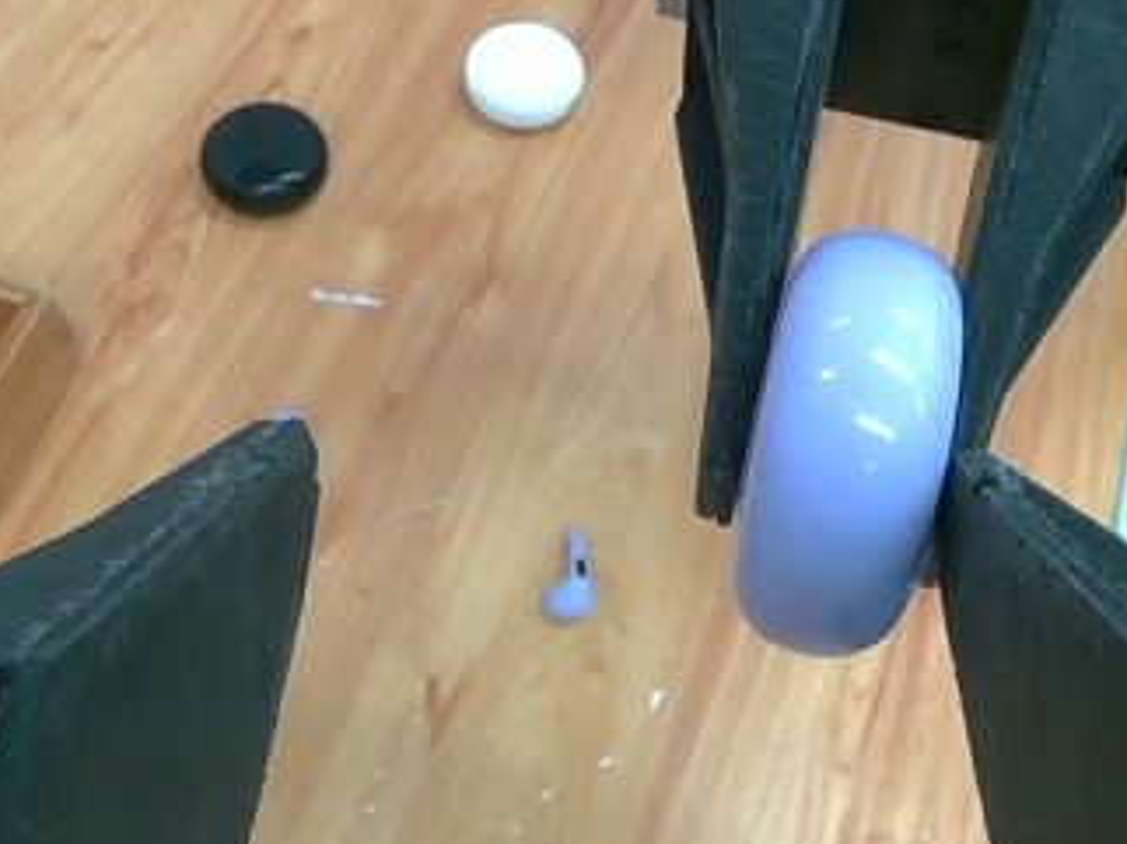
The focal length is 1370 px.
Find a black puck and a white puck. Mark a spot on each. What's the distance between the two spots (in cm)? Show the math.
Black puck: at (260, 148), depth ≈ 52.4 cm
White puck: at (523, 68), depth ≈ 56.0 cm
Offset across the image ≈ 10.5 cm
Depth offset = 56.0 − 52.4 = 3.6 cm
Total distance = √(offset across the image² + depth offset²) = √(10.5² + 3.6²) = 11.1 cm
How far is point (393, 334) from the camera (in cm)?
50.8
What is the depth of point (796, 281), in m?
0.16
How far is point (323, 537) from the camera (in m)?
0.46
